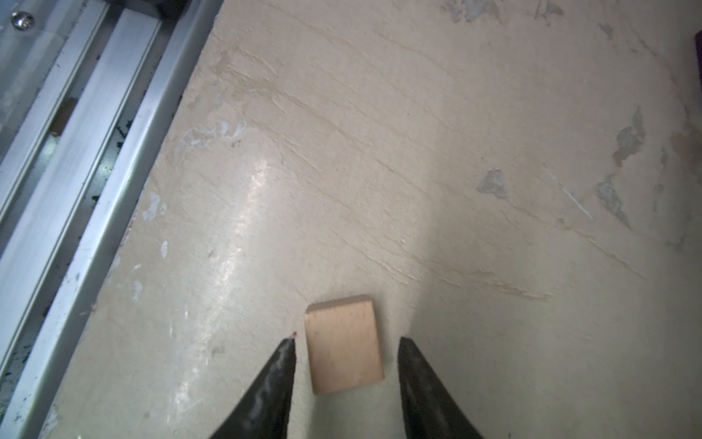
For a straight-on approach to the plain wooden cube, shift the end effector 0.1 inches right and 0.3 inches up.
